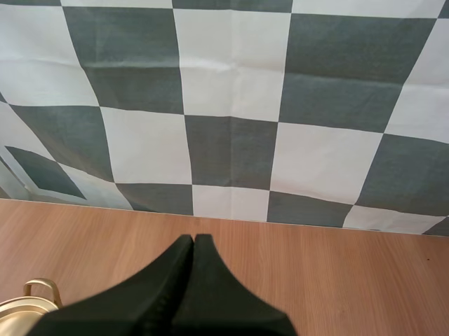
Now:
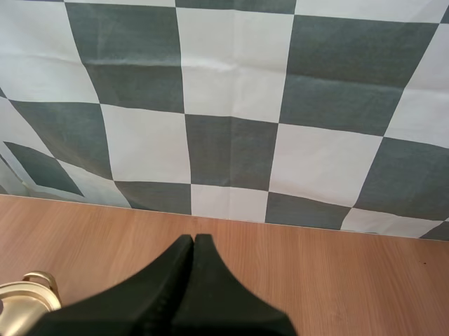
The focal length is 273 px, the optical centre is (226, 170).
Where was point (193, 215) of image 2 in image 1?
[195, 215]
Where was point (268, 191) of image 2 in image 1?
[269, 190]
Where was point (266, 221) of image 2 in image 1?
[268, 220]
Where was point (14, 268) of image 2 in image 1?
[18, 272]
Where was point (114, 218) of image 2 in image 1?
[116, 220]
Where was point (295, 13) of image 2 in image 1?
[291, 12]
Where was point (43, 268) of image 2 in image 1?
[46, 273]
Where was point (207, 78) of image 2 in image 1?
[205, 79]
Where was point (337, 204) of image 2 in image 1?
[339, 201]
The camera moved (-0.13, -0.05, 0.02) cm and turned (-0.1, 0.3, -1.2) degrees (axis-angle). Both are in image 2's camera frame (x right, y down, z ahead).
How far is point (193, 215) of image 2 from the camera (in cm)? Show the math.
Match in image 1: (195, 215)
Lens distortion: small
With the camera's turn undone = (195, 215) rotated by (0.1, -0.3, 1.2) degrees = (193, 214)
Disparity in y = 214 − 215 = -1 px, too small to triangulate
Depth ≈ 58.8 cm
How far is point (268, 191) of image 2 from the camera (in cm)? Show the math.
Match in image 1: (269, 190)
Lens distortion: small
With the camera's turn undone = (269, 190) rotated by (0.1, -0.3, 1.2) degrees = (267, 190)
Disparity in x = 267 − 268 = -1 px, too small to triangulate
Depth ≈ 53.2 cm
